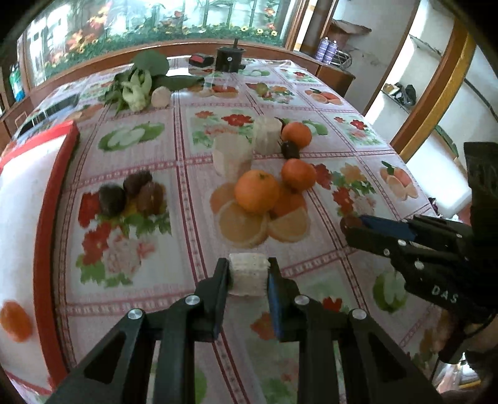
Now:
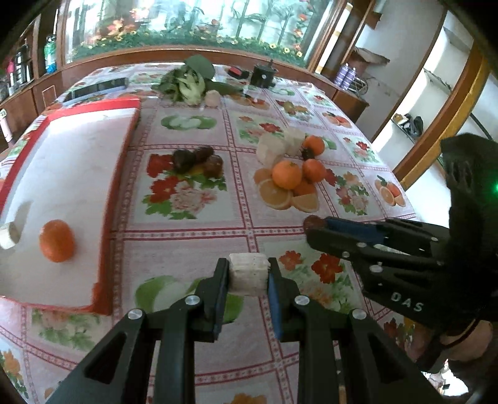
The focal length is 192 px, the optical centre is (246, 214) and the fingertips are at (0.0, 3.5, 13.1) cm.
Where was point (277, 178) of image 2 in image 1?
[243, 200]
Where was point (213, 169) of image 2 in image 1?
[147, 206]
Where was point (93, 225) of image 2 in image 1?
[29, 305]
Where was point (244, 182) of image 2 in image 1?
[196, 214]
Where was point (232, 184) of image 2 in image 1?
[179, 220]
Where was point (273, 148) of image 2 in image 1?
[235, 154]
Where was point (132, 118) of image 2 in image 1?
[61, 150]
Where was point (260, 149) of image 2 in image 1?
[216, 158]
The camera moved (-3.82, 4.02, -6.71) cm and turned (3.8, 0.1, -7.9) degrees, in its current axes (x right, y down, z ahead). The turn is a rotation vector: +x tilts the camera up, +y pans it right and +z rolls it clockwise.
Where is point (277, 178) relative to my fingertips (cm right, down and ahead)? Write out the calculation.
In image 1: (243, 200)
Lens distortion: small
Without the rotation = (243, 200) rotated by (-3.8, -0.1, 7.9) degrees = (244, 212)
Shift in y = 212 - 178 = 34 px
Pixels from centre = 212 - 214 = -2 px
Depth = (focal length × move down - pixels from centre × move ahead) / shift = (192 × 4.02 - (-2) × (-6.71)) / 34 = (771.84 - 13.42) / 34 = 758.42 / 34 = 22.3 cm
Right of the camera = (x - centre x) × depth / focal length = (277 - 246) × 22.3 / 192 = 3.6 cm
Down from the camera = (y - centre y) × depth / focal length = (178 - 214) × 22.3 / 192 = -4.2 cm
Offset = (right, down, depth) - fingertips = (3.6, -4.2, 22.3) - (0.0, 3.5, 13.1) = (3.6, -7.7, 9.2) cm
Between the fingers? no
